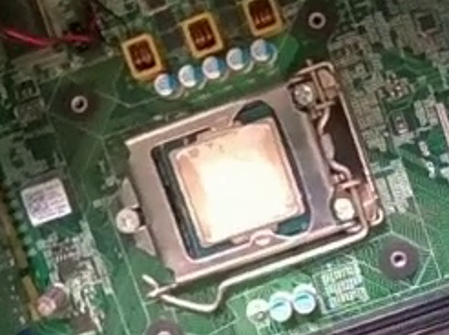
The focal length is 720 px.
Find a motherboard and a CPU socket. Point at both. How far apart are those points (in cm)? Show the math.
Motherboard: at (152, 102), depth ≈ 21.5 cm
CPU socket: at (249, 188), depth ≈ 21.2 cm
Offset across the image ≈ 3.9 cm
Depth offset = 21.5 - 21.2 = 0.3 cm
Total distance = √(offset across the image² + depth offset²) = √(3.9² + 0.3²) = 3.9 cm
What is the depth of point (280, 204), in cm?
21.2
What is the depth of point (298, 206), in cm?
21.2
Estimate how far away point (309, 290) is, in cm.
21.8
